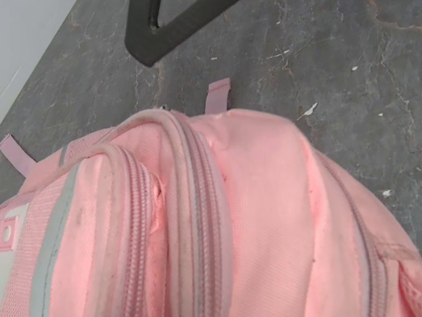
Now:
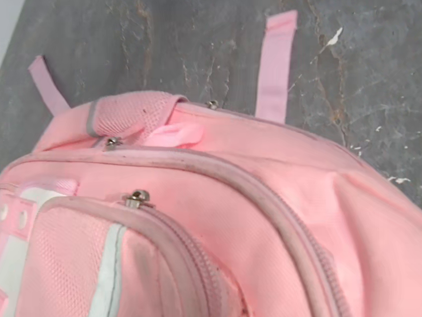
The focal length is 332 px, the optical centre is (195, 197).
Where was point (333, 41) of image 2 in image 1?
[308, 112]
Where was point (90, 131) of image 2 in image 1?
hidden
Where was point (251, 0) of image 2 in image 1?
[247, 69]
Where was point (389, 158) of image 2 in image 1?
hidden
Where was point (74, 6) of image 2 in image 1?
[97, 49]
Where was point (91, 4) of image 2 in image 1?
[112, 50]
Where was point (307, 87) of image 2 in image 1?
hidden
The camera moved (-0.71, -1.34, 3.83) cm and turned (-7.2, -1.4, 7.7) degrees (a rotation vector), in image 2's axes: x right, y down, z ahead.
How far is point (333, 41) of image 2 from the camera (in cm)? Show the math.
Same point in image 1: (308, 112)
Lens distortion: small, but non-square pixels can throw off triangulation
Depth ~ 26.0 cm
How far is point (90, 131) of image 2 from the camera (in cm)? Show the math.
Same point in image 1: hidden, so can't triangulate
Depth ~ 23.5 cm
